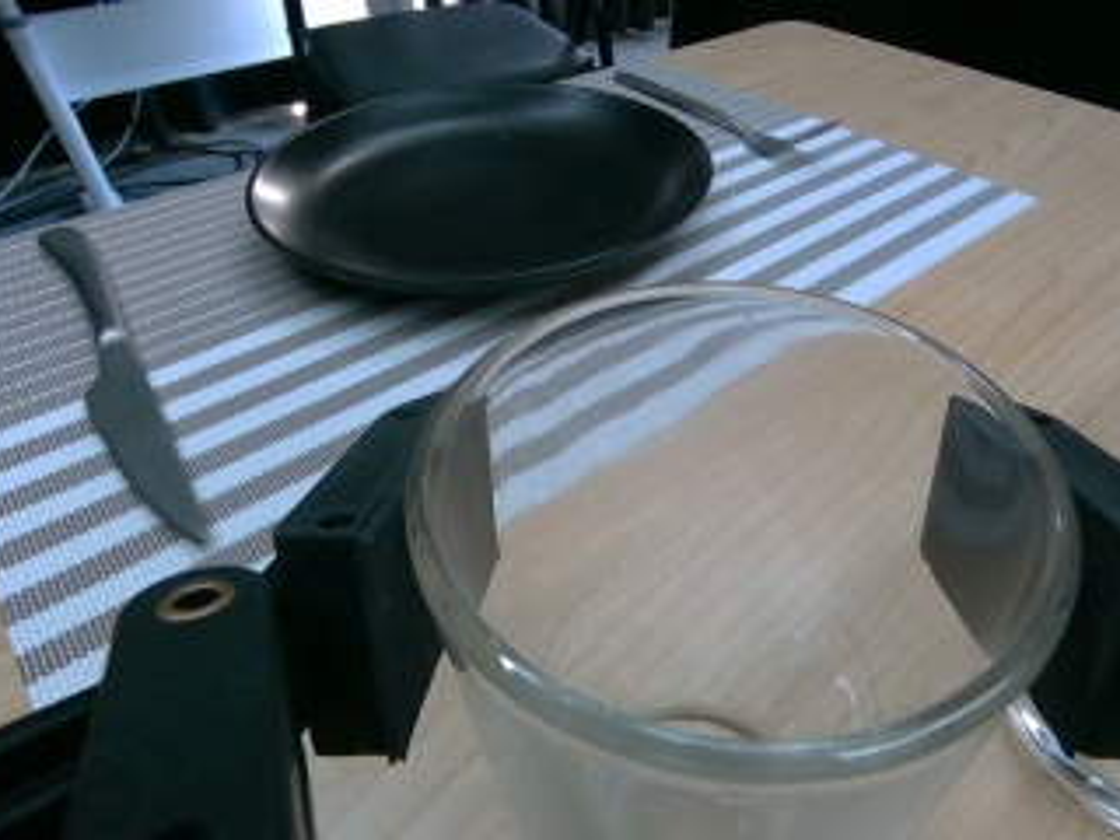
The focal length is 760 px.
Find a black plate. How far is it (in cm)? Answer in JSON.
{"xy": [474, 190], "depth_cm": 37.8}
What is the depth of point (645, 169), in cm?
38.0
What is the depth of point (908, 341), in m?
0.100
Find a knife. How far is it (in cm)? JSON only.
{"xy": [127, 418], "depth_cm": 25.9}
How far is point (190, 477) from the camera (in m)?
0.244
